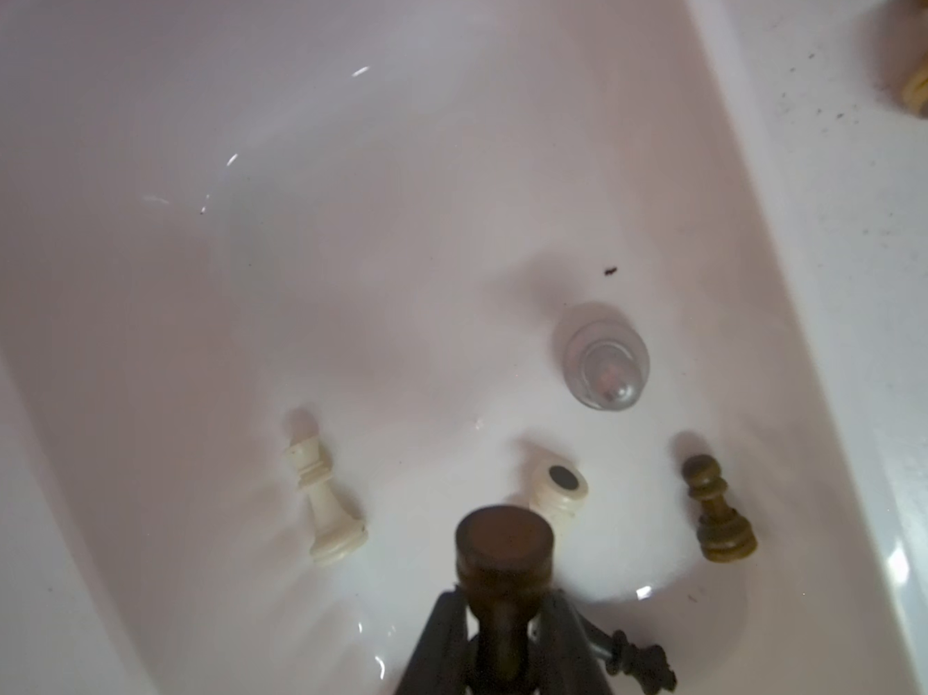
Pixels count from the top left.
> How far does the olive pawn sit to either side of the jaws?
6.6 cm to the right, roughly.
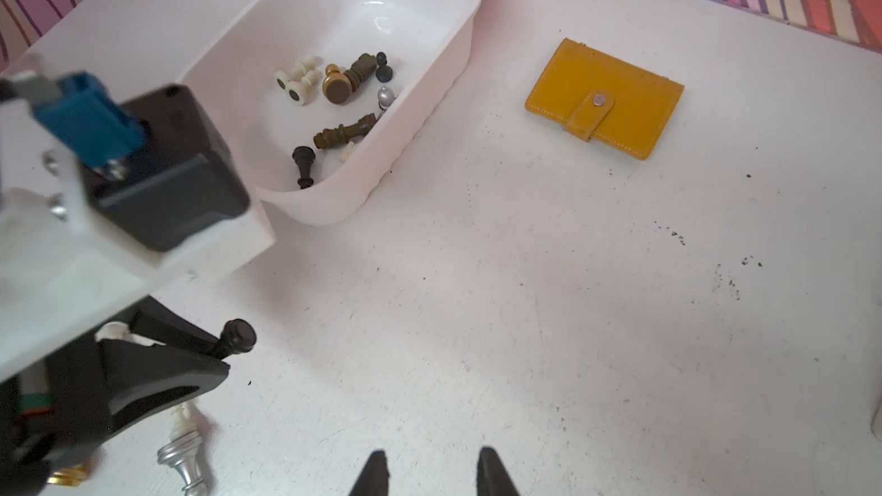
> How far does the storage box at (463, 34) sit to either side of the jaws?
2.0 cm to the right, roughly.
